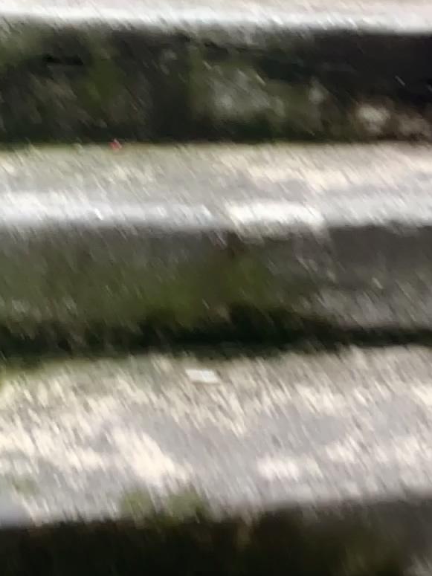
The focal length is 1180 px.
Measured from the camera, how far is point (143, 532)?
1.10m

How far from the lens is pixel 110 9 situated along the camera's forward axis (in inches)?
63.0

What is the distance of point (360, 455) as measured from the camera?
1.17 metres

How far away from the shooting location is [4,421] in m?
1.22

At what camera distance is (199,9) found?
1633 millimetres

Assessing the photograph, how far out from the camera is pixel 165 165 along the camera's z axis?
1449 mm

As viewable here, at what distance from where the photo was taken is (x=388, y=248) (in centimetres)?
137

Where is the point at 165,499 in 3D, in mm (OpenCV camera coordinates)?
(-45, 192, 1104)

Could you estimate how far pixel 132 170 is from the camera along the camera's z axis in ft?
4.69

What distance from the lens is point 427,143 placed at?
158cm
